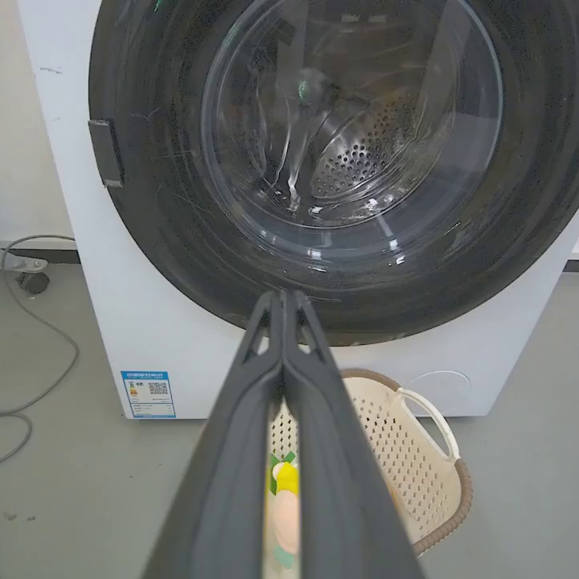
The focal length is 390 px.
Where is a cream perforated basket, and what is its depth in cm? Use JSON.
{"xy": [425, 471], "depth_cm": 50.7}
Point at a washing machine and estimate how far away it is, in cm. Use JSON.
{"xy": [343, 149], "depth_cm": 46.0}
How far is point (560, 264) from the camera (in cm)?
50.2
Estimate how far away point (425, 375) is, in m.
0.607
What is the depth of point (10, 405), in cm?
69.7
